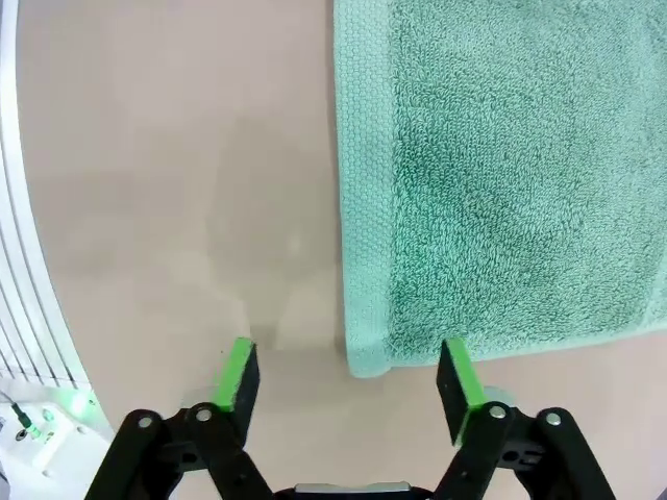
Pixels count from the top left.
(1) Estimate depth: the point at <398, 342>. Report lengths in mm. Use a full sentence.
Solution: Looking through the camera, the point at <398, 342> is about 159 mm away.
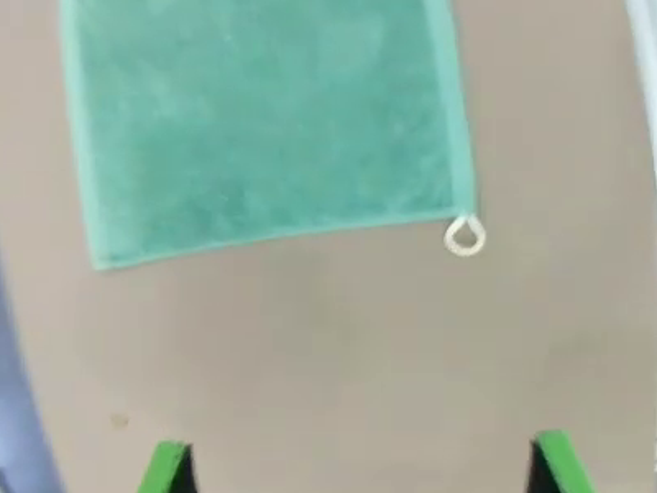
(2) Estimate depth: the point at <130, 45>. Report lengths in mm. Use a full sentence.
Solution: Looking through the camera, the point at <130, 45> is about 481 mm away.
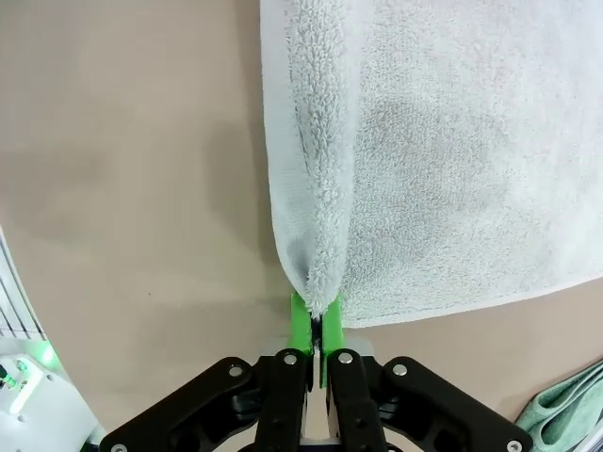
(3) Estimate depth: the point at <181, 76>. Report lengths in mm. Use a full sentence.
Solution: Looking through the camera, the point at <181, 76> is about 114 mm away.
